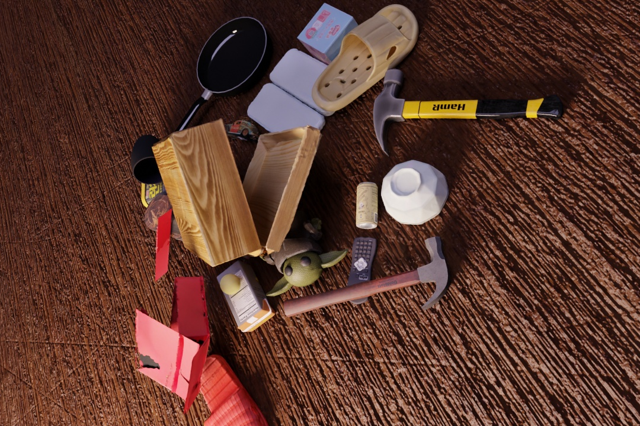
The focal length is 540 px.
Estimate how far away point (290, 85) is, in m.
1.161
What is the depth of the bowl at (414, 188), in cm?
95.3
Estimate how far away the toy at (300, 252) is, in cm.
103.4
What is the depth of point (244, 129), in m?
1.200
